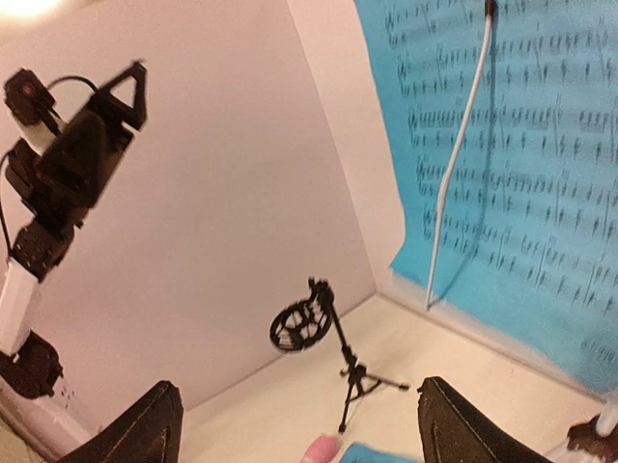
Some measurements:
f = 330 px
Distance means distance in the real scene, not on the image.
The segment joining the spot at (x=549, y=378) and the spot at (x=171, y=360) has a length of thirty-three inches.
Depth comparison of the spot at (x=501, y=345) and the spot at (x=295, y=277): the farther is the spot at (x=295, y=277).
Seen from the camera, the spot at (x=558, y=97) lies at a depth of five inches.
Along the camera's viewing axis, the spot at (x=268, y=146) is twenty-nine inches out.
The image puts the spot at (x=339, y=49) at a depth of twenty-five inches.
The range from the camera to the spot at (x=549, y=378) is nineteen inches.
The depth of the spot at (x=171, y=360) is twenty-eight inches.
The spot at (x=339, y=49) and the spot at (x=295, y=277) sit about twenty-two inches from each other.
